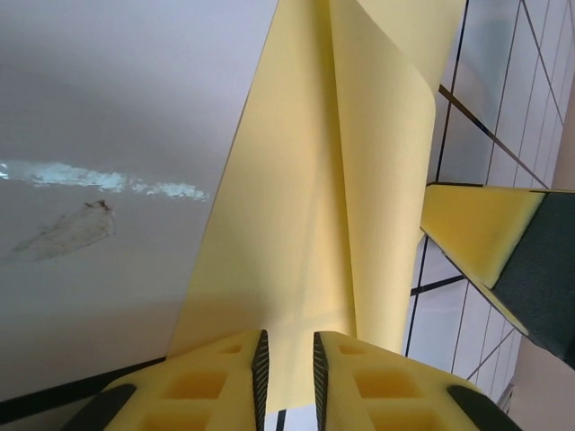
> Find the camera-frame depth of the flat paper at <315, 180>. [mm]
Approx. 107 mm.
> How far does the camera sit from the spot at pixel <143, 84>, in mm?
Approx. 65 mm.
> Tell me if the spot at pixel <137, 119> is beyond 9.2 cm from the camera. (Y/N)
N.
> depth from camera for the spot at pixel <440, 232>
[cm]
Approx. 13.0 cm.
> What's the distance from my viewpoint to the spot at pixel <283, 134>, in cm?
Approx. 9.4 cm.
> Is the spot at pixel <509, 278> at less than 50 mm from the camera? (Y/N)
N.
